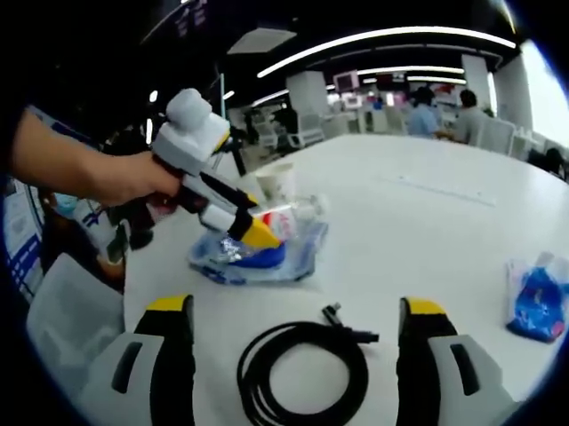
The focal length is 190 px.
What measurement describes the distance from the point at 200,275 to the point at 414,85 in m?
6.091

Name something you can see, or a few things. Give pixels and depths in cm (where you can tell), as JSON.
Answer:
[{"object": "crumpled blue packet", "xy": [538, 302]}, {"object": "coiled black cable", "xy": [302, 366]}, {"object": "white table", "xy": [444, 231], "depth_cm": 20.6}]

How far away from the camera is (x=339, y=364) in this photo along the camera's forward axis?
11.6cm

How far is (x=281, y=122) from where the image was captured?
3151mm

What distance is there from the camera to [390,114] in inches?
69.06

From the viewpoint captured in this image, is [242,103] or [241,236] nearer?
[241,236]

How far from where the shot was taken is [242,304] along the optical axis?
7.56 inches

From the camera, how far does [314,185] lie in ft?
1.453

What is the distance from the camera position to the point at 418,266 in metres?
0.177

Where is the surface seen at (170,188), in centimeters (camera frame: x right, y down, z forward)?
(-11.9, -2.7, 15.4)

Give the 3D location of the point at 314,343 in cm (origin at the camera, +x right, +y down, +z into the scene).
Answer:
(1.9, 11.3, 13.8)

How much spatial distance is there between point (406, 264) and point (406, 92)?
10.888 ft

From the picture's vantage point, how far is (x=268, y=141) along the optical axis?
3717mm

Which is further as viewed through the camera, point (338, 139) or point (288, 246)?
point (338, 139)

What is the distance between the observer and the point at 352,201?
33.6 centimetres

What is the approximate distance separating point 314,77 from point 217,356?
6.244 m

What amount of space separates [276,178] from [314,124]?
3123 mm

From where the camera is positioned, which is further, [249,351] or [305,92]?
[305,92]
